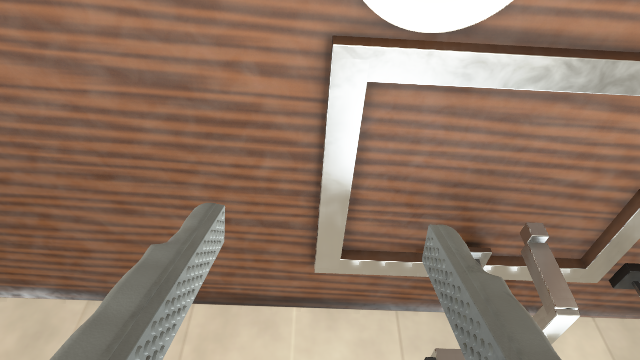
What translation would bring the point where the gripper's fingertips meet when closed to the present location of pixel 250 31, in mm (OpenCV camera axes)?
(-108, -247, 459)

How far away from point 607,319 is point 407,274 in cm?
63.2

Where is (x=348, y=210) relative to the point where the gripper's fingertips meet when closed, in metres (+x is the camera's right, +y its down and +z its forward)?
(0.061, 0.046, 0.739)

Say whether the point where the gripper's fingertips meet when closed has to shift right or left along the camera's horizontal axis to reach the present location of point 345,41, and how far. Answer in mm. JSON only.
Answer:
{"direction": "right", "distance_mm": 36}

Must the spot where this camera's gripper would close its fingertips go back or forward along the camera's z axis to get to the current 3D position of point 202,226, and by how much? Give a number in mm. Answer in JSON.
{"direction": "back", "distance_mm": 24}

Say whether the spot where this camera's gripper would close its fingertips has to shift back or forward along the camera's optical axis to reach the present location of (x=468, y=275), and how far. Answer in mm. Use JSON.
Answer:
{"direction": "back", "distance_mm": 39}

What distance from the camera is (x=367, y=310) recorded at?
3.752 ft

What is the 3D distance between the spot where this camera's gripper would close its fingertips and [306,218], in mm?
762

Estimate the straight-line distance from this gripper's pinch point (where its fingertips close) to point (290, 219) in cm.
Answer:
76.8

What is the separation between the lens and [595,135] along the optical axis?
0.76 meters

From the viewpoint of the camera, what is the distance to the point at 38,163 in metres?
0.82

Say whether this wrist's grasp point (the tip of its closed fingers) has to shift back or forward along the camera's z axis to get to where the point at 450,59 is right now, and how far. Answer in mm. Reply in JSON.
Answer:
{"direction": "forward", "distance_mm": 456}

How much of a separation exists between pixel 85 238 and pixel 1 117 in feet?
1.15

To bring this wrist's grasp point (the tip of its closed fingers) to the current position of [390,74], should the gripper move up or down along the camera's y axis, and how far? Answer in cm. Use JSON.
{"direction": "up", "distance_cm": 18.6}

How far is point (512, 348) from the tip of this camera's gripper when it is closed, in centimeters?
8.4

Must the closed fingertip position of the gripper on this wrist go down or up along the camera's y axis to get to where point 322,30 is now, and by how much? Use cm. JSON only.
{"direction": "up", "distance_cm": 24.8}

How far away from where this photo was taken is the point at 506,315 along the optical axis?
0.354ft

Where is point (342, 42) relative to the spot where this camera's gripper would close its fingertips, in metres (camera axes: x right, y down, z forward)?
(0.031, -0.226, 0.447)

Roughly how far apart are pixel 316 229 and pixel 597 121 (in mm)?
591

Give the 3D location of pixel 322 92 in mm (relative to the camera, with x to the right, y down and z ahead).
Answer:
(4, -149, 699)
